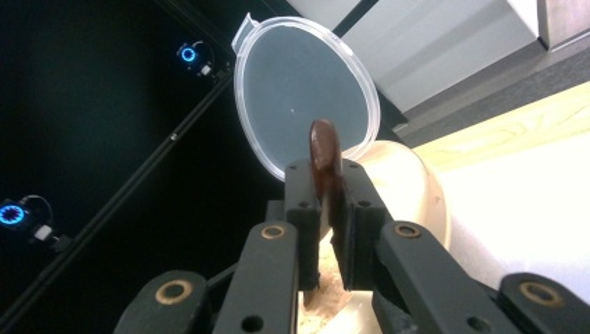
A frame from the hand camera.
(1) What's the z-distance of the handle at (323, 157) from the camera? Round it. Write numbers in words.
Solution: nine centimetres
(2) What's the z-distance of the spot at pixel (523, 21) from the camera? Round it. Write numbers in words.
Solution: one hundred forty-two centimetres
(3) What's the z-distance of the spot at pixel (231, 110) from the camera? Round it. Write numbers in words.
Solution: one hundred forty-one centimetres
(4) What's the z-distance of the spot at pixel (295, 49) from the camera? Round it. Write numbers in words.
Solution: twenty-two centimetres
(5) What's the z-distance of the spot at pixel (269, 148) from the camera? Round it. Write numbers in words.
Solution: thirty-one centimetres
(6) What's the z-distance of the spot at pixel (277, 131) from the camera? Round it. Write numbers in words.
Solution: twenty-nine centimetres
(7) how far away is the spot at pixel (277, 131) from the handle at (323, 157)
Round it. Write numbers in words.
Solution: twenty centimetres
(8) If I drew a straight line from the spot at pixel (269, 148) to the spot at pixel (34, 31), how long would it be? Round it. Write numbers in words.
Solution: one hundred twenty-four centimetres
